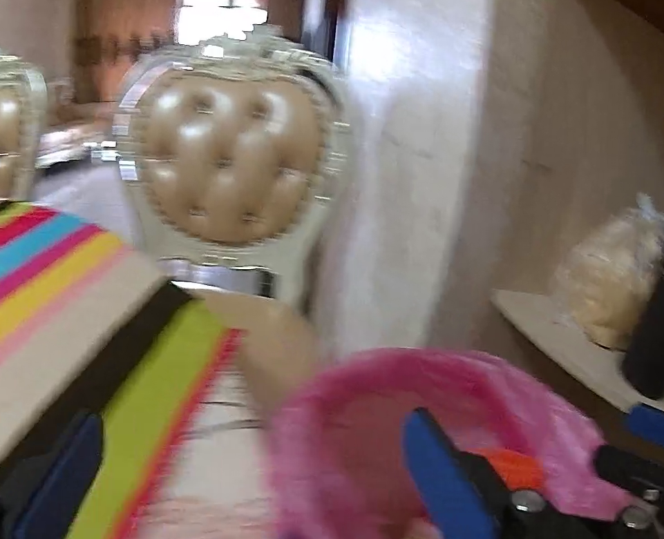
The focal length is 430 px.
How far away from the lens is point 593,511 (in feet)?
0.663

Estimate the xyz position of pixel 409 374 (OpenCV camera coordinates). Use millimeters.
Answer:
(57, 74, 299)

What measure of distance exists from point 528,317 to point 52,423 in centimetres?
41.6

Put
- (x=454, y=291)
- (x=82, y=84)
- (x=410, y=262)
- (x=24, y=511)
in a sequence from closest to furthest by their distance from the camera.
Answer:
(x=24, y=511)
(x=454, y=291)
(x=410, y=262)
(x=82, y=84)

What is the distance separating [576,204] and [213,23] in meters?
5.231

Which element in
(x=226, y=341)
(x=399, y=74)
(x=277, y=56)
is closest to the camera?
(x=226, y=341)

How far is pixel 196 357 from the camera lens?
0.952 feet

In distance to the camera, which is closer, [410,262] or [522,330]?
[522,330]

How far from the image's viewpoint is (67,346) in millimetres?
270

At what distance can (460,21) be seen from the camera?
0.407 meters

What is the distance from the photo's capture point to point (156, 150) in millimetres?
862

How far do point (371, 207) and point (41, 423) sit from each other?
2.281ft

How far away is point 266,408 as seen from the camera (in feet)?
0.846

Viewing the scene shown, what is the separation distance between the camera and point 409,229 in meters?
0.581

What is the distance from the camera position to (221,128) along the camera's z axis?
85.5 cm

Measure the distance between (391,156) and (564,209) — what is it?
35.3 cm

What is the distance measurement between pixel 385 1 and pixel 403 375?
30.49 inches

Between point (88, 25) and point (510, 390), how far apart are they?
5938 mm

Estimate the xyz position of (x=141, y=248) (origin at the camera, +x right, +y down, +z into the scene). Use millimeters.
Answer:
(-446, -54, 938)

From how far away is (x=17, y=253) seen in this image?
0.394 m

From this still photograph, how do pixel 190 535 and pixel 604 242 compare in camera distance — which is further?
pixel 604 242

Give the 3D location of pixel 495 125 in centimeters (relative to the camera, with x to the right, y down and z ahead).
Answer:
(16.6, -14.3, 38.7)

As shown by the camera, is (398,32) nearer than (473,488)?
No
